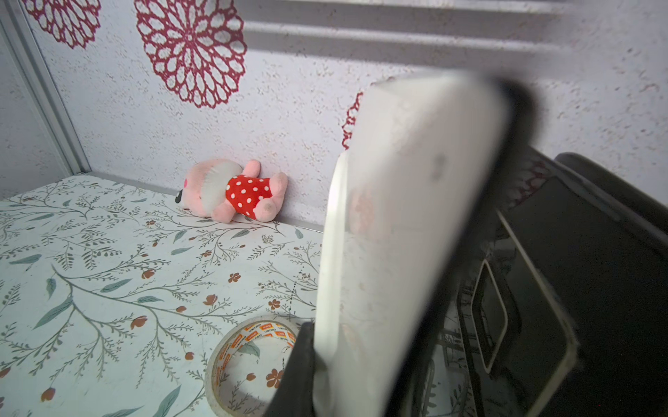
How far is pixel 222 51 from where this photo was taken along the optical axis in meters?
0.389

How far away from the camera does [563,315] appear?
99 mm

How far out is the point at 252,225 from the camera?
43.2cm

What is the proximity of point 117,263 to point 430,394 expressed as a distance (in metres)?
0.427

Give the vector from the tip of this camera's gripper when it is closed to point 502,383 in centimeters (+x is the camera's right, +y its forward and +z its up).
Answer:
(10.5, 4.8, -5.3)

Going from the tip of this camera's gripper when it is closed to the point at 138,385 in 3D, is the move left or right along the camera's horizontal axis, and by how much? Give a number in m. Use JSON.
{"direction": "left", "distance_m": 0.180}

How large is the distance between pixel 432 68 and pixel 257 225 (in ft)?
1.209

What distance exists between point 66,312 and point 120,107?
0.401m

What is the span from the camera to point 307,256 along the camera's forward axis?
0.378 meters

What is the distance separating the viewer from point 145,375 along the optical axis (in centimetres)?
22.6

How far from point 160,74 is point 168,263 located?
0.331m

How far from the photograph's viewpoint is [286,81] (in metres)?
0.385

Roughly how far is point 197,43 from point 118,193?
335 mm

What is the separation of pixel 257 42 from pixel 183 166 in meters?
0.308

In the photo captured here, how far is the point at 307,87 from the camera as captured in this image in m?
0.381

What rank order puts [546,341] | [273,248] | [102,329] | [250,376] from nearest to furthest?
1. [546,341]
2. [250,376]
3. [102,329]
4. [273,248]

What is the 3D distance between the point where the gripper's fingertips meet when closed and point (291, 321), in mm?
213

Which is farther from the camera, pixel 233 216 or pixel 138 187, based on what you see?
pixel 138 187

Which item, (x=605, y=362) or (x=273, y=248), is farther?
(x=273, y=248)

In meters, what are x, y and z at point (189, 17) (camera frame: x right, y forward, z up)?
(-0.230, 0.377, 0.281)

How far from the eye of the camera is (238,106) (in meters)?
0.426

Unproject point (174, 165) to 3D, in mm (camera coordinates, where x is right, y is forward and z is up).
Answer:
(-351, 523, 79)

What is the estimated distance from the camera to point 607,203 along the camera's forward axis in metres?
0.119

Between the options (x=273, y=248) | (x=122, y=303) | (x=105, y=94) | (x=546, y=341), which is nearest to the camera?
(x=546, y=341)

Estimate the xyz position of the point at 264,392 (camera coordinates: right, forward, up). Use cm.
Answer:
(-6.2, 21.8, -16.7)

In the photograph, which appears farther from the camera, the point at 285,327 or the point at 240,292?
the point at 240,292

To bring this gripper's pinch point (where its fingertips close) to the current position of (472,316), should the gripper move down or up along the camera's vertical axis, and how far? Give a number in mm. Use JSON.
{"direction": "down", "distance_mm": 47}
